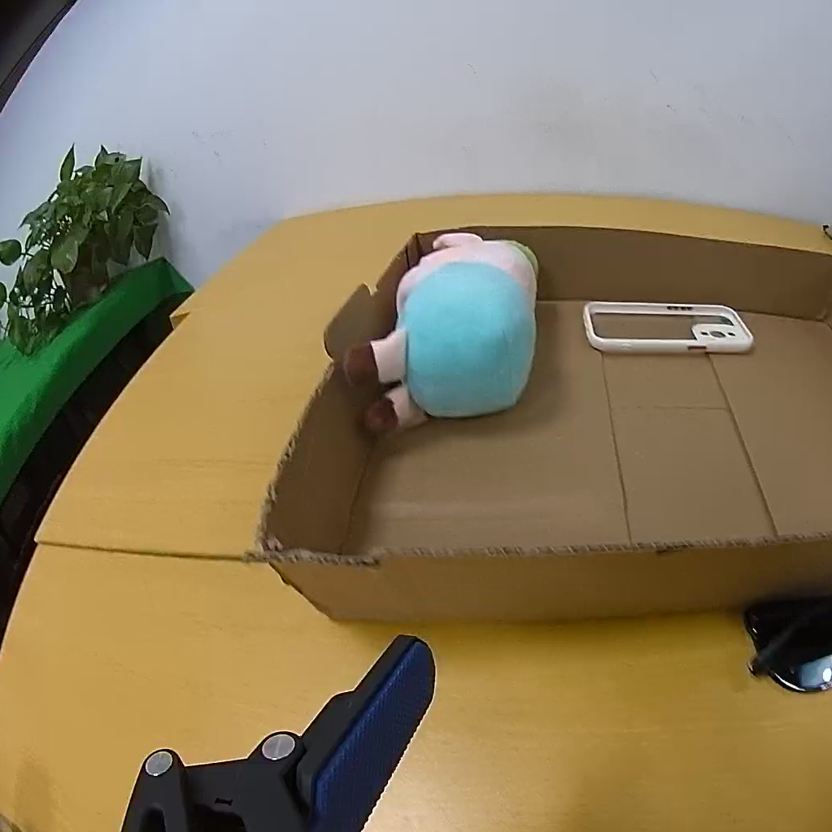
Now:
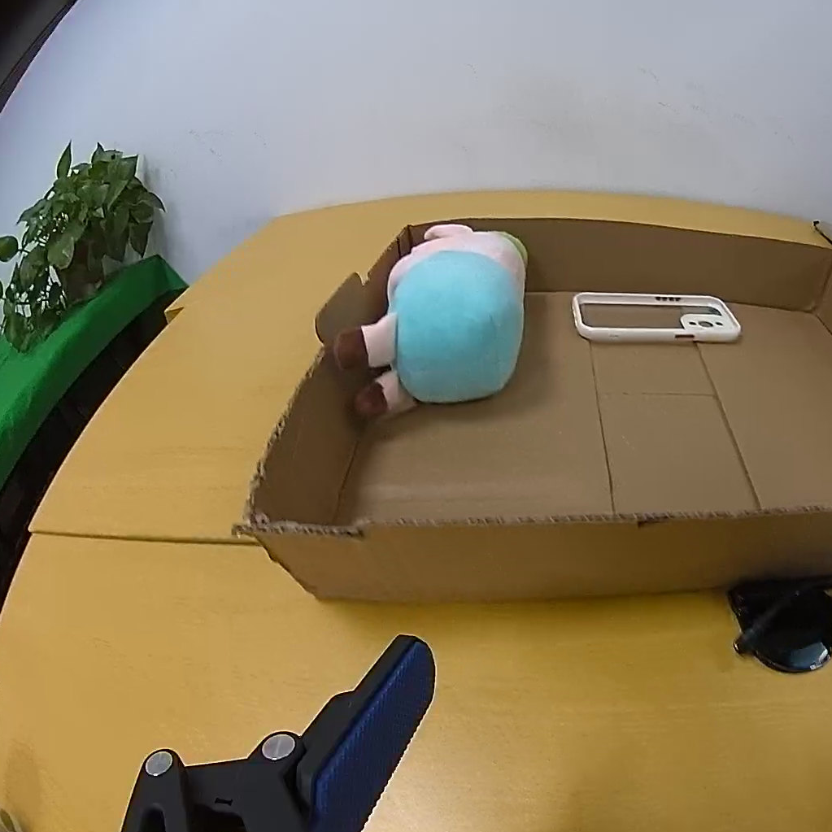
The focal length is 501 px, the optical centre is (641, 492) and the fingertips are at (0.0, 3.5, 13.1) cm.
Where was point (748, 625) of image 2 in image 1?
[763, 646]
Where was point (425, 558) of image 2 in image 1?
[442, 584]
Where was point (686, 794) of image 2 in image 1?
[698, 813]
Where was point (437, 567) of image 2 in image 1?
[454, 592]
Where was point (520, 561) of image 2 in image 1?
[538, 587]
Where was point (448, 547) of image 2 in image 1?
[466, 575]
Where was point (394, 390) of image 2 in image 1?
[405, 405]
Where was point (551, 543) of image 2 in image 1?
[569, 571]
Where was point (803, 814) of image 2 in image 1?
[811, 828]
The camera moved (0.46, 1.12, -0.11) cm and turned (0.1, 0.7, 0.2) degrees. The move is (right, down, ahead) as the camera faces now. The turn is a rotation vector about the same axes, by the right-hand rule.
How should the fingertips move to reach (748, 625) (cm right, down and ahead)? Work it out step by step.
Same point in image 1: (763, 646)
Lens distortion: too large to triangulate
Depth by eye ≈ 25.0 cm
Right of the camera ≈ 5.6 cm
Down from the camera ≈ 6.9 cm
Offset = (right, down, depth) - fingertips = (5.6, 6.9, 25.0) - (0.0, 3.5, 13.1) = (5.6, 3.4, 11.9) cm
Would closing now pinch that exact spot? no
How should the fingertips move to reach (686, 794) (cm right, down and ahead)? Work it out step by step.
Same point in image 1: (698, 813)
Lens distortion: too large to triangulate
Depth by eye ≈ 19.4 cm
Right of the camera ≈ 2.0 cm
Down from the camera ≈ 13.5 cm
Offset = (right, down, depth) - fingertips = (2.0, 13.5, 19.4) - (0.0, 3.5, 13.1) = (2.0, 10.0, 6.3) cm
Would closing now pinch that exact spot? no
